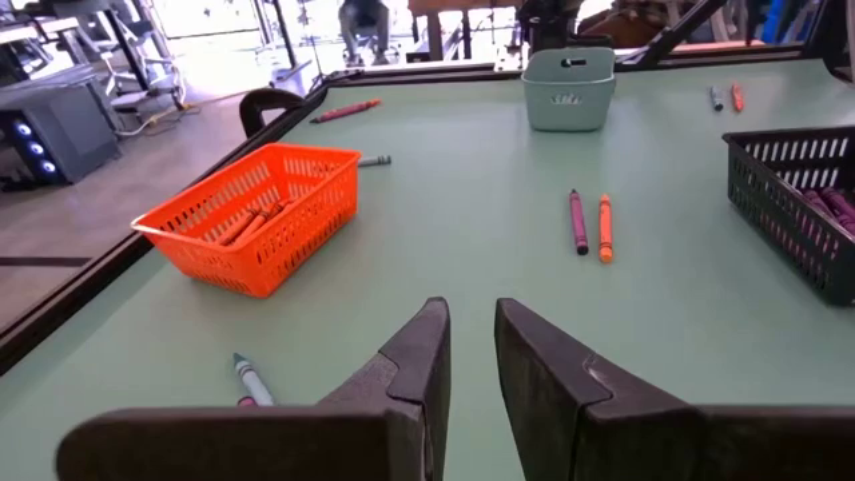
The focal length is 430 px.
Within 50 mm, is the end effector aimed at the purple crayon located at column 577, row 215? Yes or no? no
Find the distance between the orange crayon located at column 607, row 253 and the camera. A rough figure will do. In this image, the depth of the orange crayon located at column 607, row 253 is roughly 330 mm.
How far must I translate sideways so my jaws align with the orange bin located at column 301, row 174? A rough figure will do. The off-center distance of the orange bin from the gripper centerline is 145 mm left.
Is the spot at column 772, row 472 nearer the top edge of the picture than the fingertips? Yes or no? No.
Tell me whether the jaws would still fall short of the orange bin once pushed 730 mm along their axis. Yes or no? no
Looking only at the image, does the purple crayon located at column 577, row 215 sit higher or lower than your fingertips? The purple crayon located at column 577, row 215 is higher in the image.
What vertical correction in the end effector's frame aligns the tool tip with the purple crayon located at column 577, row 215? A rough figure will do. In the end effector's frame, the vertical correction needed to align with the purple crayon located at column 577, row 215 is 49 mm down.
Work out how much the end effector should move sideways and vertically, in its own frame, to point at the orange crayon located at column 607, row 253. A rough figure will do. The sideways and vertical offset from the gripper's axis to the orange crayon located at column 607, row 253 is 123 mm right and 64 mm down.
